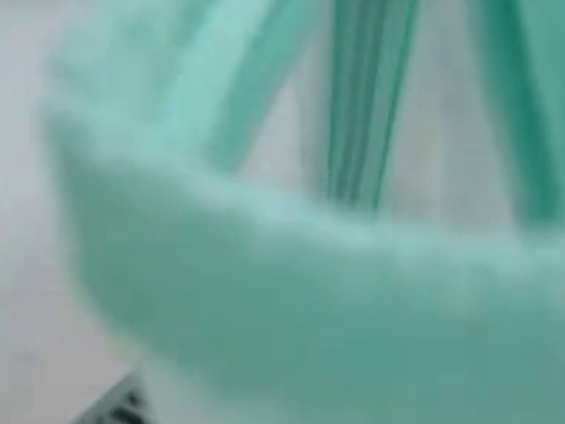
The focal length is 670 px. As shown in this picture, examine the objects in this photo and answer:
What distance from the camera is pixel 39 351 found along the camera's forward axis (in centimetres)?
25.8

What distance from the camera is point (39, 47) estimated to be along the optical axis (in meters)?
0.372

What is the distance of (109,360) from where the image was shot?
25.3cm

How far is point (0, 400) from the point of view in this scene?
247 mm

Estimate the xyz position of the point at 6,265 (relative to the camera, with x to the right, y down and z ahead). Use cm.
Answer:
(-11.2, 2.1, 28.3)

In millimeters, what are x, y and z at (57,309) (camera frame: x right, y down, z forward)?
(-86, 37, 268)

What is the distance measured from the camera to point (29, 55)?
14.42 inches

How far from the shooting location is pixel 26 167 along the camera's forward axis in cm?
29.2

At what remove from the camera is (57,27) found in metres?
0.383

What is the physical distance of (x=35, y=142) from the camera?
299mm

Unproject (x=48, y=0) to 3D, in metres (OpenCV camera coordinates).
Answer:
(-0.137, -0.124, 0.398)

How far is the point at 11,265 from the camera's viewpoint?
283mm
